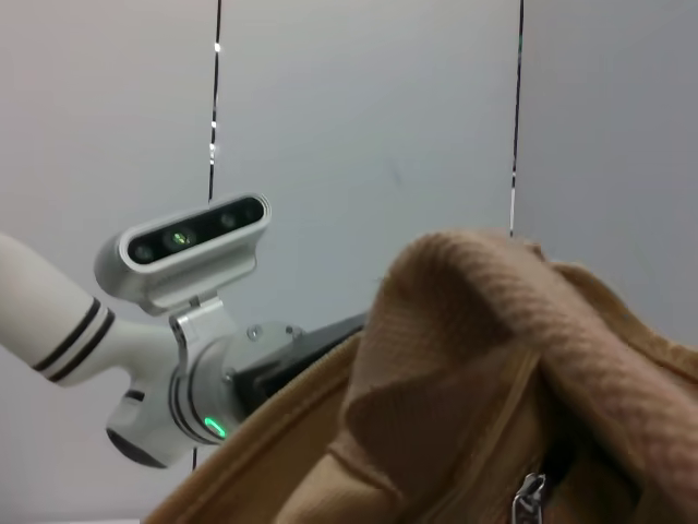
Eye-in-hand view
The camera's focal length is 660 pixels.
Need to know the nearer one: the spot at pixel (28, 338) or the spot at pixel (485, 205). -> The spot at pixel (28, 338)
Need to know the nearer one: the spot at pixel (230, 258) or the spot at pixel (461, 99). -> The spot at pixel (230, 258)
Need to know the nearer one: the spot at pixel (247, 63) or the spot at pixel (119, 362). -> The spot at pixel (119, 362)
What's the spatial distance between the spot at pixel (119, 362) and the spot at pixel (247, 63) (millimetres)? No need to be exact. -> 487 millimeters
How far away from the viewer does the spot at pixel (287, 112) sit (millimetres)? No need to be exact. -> 827 millimeters
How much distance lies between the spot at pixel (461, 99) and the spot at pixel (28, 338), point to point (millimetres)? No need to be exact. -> 649 millimeters
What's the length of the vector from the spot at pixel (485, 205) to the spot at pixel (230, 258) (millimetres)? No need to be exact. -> 606 millimeters
